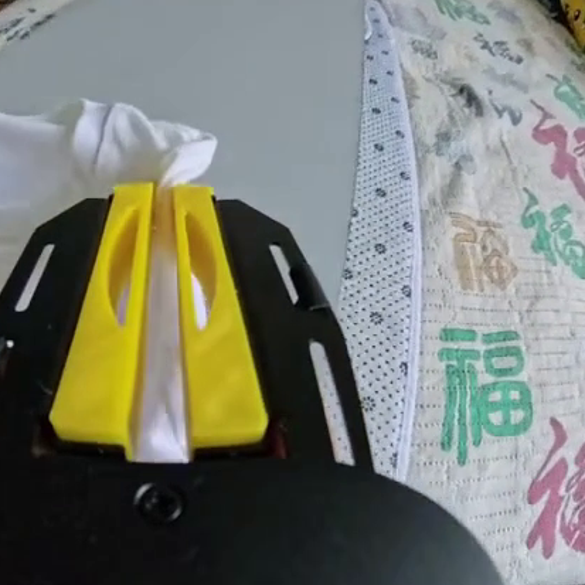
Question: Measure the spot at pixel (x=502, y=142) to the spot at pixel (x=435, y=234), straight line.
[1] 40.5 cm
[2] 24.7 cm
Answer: [2] 24.7 cm

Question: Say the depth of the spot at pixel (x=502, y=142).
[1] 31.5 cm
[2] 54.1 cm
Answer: [2] 54.1 cm

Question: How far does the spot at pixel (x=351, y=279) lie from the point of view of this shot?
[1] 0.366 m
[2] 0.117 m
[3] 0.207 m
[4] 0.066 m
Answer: [1] 0.366 m

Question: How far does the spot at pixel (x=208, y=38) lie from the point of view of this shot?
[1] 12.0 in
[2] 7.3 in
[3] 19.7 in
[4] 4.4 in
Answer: [3] 19.7 in

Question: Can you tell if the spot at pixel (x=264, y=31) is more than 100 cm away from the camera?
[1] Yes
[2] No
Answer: [2] No

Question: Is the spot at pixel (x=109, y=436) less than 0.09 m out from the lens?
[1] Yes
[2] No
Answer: [1] Yes

